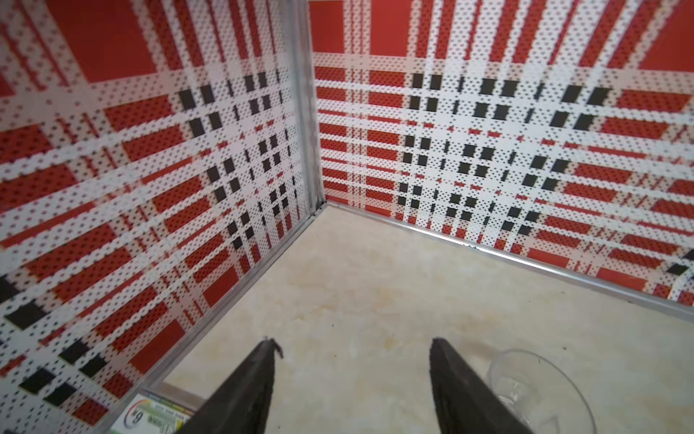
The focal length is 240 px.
(1) How far off is the point at x=110, y=404 from whoever took this picture?
(A) 13in
(B) 7in
Solution: (A) 13in
(2) Let me check the distance from the point at x=574, y=63 to the point at x=535, y=277.
(A) 18in
(B) 9in
(C) 13in
Solution: (C) 13in
(3) What's the distance to the point at x=574, y=63 from the camera position?
(A) 13in
(B) 26in
(C) 52in
(D) 7in
Solution: (A) 13in
(4) distance from camera to the point at x=257, y=372?
(A) 6in
(B) 1in
(C) 2in
(D) 3in
Solution: (D) 3in
(5) I need to know which of the point at x=174, y=405 and the point at x=535, y=277 is farther from the camera.
(A) the point at x=174, y=405
(B) the point at x=535, y=277
Solution: (B) the point at x=535, y=277
(6) What's the length of the vector from the point at x=72, y=86 to the point at x=257, y=372?
(A) 2in
(B) 12in
(C) 6in
(D) 3in
Solution: (B) 12in
(7) How far away from the viewer does the point at x=282, y=194 sit?
(A) 5in
(B) 22in
(C) 11in
(D) 44in
Solution: (B) 22in
